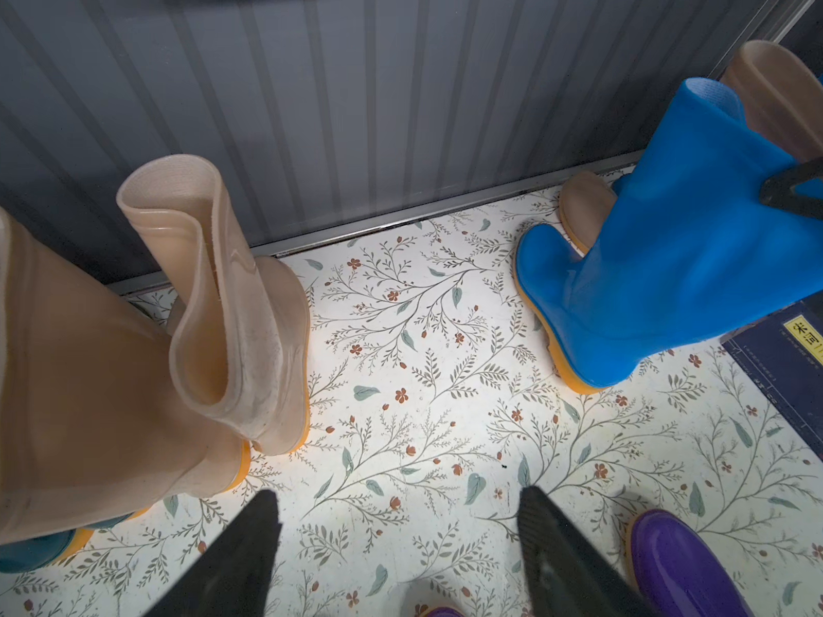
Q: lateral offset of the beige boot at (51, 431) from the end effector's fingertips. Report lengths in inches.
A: 6.6 inches left.
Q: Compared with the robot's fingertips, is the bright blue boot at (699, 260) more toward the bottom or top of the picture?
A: Top.
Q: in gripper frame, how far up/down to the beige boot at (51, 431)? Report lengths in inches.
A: 1.5 inches down.
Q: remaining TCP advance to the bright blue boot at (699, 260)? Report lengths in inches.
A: 7.3 inches.
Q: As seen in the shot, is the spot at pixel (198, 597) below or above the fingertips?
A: Below.
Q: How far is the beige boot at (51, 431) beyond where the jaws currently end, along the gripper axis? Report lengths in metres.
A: 0.062 metres.
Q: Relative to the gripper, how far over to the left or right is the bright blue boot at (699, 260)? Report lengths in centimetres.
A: 23.0 centimetres right.
